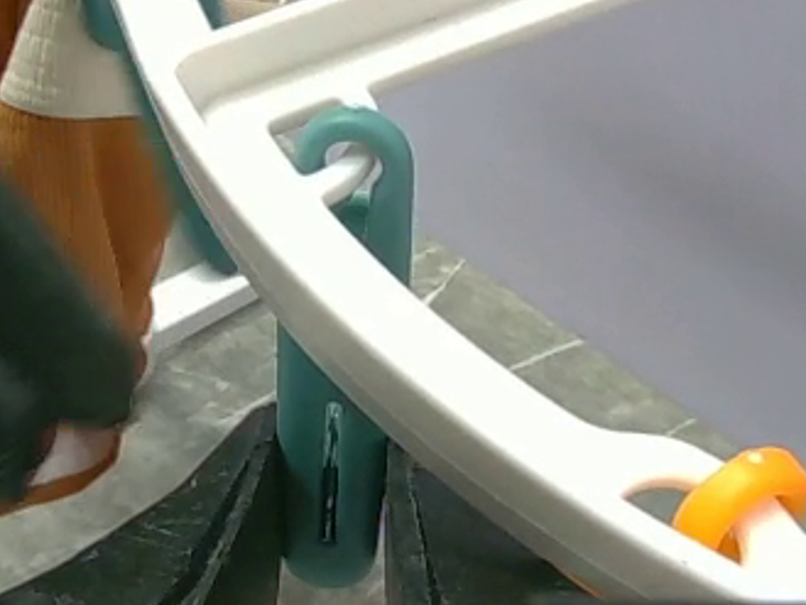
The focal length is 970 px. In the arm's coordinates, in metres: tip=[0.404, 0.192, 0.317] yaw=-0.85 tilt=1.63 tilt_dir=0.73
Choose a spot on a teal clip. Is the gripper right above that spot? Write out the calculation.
Teal clip: at (334, 449)
Going straight down, the gripper lands at: (331, 430)
Offset right in the picture ≈ -0.002 m
Offset up in the picture ≈ -0.017 m
Picture right, in the arm's axes = (cos(yaw), sin(yaw)) = (cos(-0.85), sin(-0.85)) = (0.660, -0.751)
Picture up, in the arm's axes = (-sin(yaw), cos(yaw)) = (0.751, 0.660)
Move = offset right × picture right + offset up × picture up = -0.002 × (0.660, -0.751) + (-0.017) × (0.751, 0.660) = (-0.014, -0.010) m
Goal = tip + move = (0.404, 0.192) + (-0.014, -0.010) = (0.390, 0.182) m
Distance to move = √((-0.014)² + (-0.010)²) = 0.017 m
Lined up (within 0.02 m)? 0.017 < 0.02, so yes
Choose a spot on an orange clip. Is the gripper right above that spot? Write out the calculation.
Orange clip: at (765, 473)
Going straight down, the gripper lands at: (331, 430)
Offset right in the picture ≈ 0.034 m
Offset up in the picture ≈ -0.040 m
Picture right, in the arm's axes = (cos(yaw), sin(yaw)) = (cos(-0.85), sin(-0.85)) = (0.660, -0.751)
Picture up, in the arm's axes = (-sin(yaw), cos(yaw)) = (0.751, 0.660)
Move = offset right × picture right + offset up × picture up = 0.034 × (0.660, -0.751) + (-0.040) × (0.751, 0.660) = (-0.008, -0.052) m
Goal = tip + move = (0.404, 0.192) + (-0.008, -0.052) = (0.396, 0.140) m
Distance to move = √((-0.008)² + (-0.052)²) = 0.053 m
Lined up (within 0.02 m)? 0.053 ≥ 0.02, so no
